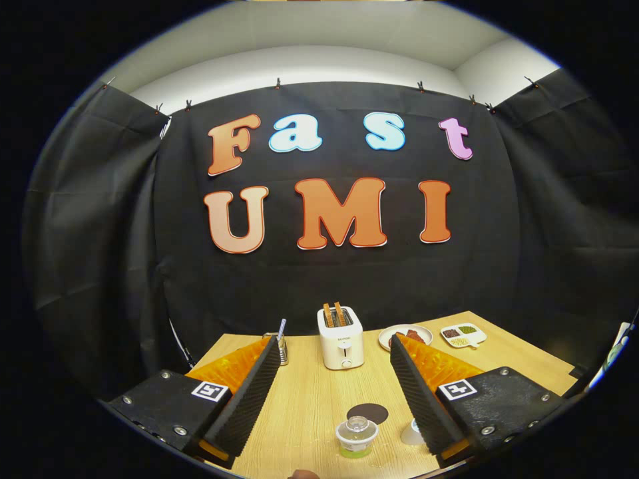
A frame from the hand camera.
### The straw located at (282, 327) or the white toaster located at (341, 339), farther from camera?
straw

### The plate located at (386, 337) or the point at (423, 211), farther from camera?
point at (423, 211)

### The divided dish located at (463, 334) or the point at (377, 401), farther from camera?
divided dish located at (463, 334)

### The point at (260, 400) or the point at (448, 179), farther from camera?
point at (448, 179)

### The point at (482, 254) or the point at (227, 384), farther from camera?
point at (482, 254)

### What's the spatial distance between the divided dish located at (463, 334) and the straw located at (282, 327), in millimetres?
600

